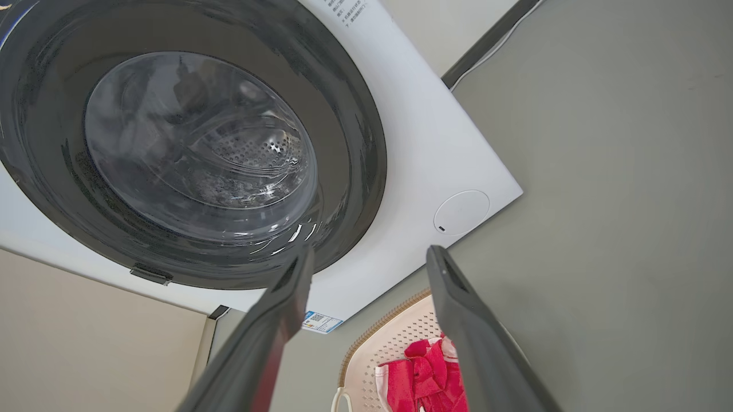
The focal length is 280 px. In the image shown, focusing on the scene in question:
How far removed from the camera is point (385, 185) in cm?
44.3

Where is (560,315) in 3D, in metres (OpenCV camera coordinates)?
(0.268, 0.118, 0.382)

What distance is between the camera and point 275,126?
391 mm

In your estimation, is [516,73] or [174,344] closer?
[516,73]

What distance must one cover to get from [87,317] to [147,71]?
4.156 feet

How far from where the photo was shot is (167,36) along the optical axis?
0.857ft

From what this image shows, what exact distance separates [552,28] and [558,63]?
144 millimetres

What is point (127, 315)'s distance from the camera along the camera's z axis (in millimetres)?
1182

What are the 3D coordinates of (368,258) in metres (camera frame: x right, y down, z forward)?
(0.005, 0.057, 0.550)

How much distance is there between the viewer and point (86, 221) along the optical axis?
38.5 cm

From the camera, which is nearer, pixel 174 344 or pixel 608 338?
pixel 608 338

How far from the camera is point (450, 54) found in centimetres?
75.1

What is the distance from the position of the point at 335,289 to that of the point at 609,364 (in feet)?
1.482

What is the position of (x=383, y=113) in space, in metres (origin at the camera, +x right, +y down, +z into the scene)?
(0.023, -0.152, 0.369)

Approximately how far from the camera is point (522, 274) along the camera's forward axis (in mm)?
449

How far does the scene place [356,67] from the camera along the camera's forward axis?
31.2 cm

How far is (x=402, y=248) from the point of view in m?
0.543

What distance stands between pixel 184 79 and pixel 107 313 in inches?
50.79

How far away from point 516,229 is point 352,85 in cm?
36.7

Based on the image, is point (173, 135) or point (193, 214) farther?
point (193, 214)

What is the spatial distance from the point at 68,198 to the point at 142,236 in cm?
10.3

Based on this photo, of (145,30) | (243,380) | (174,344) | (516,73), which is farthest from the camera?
(174,344)

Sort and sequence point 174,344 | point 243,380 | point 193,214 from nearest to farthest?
point 243,380, point 193,214, point 174,344
